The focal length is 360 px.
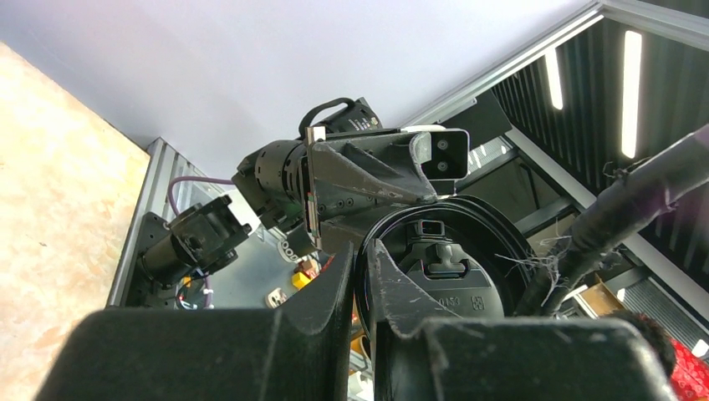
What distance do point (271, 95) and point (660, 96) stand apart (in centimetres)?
262.6

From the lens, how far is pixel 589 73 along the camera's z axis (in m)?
2.75

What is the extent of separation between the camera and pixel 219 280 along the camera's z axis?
0.64m

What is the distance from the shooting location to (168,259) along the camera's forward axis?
1.596 ft

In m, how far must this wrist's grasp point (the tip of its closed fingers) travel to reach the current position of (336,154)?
0.07

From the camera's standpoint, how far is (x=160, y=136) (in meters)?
0.71

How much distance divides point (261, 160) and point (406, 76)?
1.766 ft

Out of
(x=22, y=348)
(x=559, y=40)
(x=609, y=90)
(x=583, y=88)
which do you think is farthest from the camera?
(x=583, y=88)

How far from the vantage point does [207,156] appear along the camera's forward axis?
2.533 feet

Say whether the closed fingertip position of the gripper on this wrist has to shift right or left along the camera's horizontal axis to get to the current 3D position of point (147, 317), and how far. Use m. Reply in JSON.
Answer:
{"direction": "left", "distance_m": 0.020}

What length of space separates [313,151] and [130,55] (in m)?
0.57

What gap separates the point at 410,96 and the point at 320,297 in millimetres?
775

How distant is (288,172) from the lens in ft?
0.93

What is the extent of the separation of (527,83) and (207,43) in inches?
147.34

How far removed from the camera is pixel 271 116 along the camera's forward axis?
75.0 cm

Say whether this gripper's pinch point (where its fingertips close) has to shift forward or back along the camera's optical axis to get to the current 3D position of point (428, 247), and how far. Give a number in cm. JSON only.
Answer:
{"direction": "forward", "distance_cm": 2.1}

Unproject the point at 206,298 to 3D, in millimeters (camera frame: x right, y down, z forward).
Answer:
(-248, 158, 577)

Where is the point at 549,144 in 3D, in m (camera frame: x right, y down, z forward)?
(2.005, -0.590, 3.804)

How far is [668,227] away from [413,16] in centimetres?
334.1

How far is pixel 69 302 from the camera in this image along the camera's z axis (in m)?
0.39

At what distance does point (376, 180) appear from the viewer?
18.1cm

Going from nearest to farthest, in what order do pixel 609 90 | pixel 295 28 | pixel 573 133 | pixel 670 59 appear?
1. pixel 295 28
2. pixel 670 59
3. pixel 609 90
4. pixel 573 133

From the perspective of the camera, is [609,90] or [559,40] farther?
[609,90]

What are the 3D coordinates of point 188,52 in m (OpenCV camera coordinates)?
(-0.300, -0.259, 0.626)

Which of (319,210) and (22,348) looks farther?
(319,210)

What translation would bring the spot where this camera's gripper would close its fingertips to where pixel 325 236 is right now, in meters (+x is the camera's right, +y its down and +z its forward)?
(-0.021, 0.002, 0.071)

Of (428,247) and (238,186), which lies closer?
(428,247)
